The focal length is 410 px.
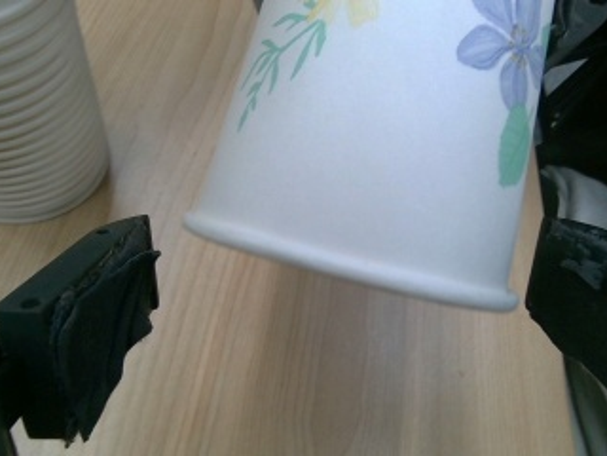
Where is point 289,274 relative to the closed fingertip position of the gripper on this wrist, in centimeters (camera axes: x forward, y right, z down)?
(9.2, -1.6, 1.6)

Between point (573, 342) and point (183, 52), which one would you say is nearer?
point (573, 342)

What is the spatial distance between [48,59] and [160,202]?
0.087 meters

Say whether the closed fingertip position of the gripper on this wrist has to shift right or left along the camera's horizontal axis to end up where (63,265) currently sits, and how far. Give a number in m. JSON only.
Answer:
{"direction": "left", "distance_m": 0.050}

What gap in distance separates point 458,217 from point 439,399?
0.535 feet

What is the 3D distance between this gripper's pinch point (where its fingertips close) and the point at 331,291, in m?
0.097

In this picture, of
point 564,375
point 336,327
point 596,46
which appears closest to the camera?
point 336,327

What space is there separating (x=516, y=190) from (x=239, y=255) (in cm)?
15.0

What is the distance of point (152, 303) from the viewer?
0.300ft

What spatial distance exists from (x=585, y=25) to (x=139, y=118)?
0.664 feet

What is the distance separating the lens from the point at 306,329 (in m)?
0.195

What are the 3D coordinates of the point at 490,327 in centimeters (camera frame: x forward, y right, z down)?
(22.2, 10.0, 5.4)

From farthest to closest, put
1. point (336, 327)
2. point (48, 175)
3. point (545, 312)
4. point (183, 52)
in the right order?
point (183, 52)
point (336, 327)
point (48, 175)
point (545, 312)

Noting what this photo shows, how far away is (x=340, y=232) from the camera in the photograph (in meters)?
0.061

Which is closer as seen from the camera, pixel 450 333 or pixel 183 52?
pixel 450 333

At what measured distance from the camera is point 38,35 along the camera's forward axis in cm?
11.9

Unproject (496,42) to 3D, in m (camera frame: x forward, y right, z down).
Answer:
(0.065, 0.031, -0.029)

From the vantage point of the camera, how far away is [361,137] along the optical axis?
0.203ft

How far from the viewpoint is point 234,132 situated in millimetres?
73

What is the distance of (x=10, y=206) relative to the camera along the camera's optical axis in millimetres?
169

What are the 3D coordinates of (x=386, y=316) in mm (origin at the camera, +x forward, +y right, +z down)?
(209, 42, 45)

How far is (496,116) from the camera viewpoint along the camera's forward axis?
6.6 cm

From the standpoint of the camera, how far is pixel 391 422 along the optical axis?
0.186 meters

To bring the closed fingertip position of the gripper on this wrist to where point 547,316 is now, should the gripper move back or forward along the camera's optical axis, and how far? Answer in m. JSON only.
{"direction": "back", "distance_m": 0.024}

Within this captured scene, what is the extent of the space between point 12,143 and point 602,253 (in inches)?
6.79

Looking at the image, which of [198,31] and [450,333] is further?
[198,31]

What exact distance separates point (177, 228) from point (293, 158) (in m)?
0.149
